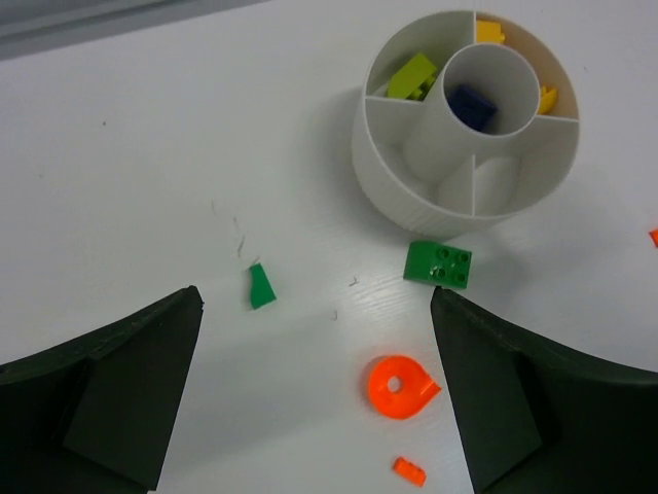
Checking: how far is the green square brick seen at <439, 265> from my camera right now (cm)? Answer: Around 32.4 cm
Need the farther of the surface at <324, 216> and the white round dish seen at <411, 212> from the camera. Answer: The surface at <324, 216>
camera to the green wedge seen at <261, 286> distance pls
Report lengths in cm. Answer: Around 31.3 cm
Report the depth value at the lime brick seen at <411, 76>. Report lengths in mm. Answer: Around 300 mm
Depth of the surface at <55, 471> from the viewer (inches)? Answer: Around 2.9 in
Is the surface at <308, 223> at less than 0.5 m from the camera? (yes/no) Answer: Yes
